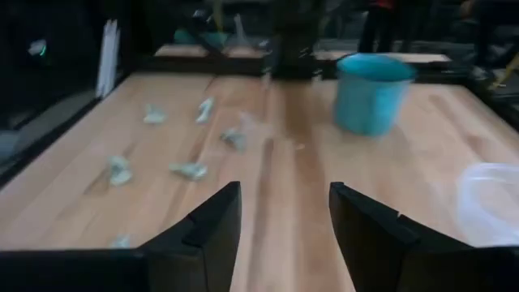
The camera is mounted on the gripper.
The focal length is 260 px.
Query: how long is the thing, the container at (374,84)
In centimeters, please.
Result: around 13 centimeters
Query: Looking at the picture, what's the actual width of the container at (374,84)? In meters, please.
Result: Looks like 0.09 meters.
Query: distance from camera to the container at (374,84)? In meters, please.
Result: Around 0.36 meters.
